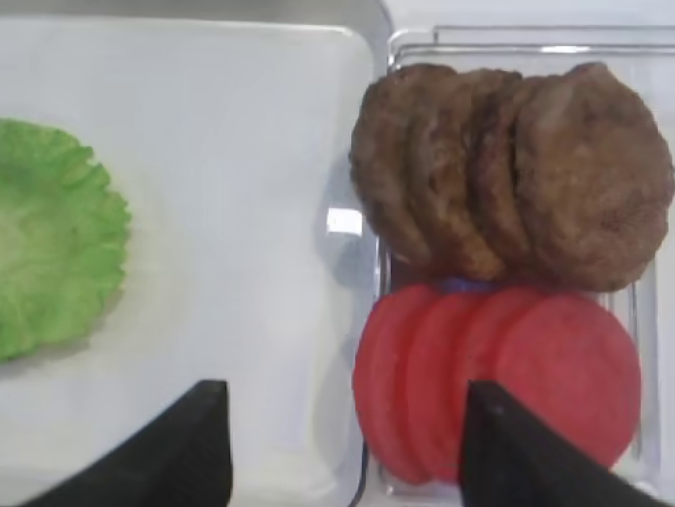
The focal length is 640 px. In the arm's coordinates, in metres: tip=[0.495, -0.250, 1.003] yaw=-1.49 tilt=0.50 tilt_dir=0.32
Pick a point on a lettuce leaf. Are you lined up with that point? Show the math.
Lettuce leaf: at (16, 237)
Spot straight below the gripper: (383, 399)
Gap right in the image ≈ -0.169 m
Gap up in the image ≈ 0.070 m
Image right, in the arm's axes = (cos(yaw), sin(yaw)) = (cos(-1.49), sin(-1.49)) = (0.081, -0.997)
Image up, in the arm's axes = (-sin(yaw), cos(yaw)) = (0.997, 0.081)
Move = gap right · image right + gap up · image up = -0.169 · (0.081, -0.997) + 0.070 · (0.997, 0.081) = (0.056, 0.174) m
Goal = tip + move = (0.495, -0.250) + (0.056, 0.174) = (0.551, -0.076) m
Length of the move = √(0.056² + 0.174²) = 0.183 m
Lined up (within 0.02 m)? 0.183 ≥ 0.02, so no
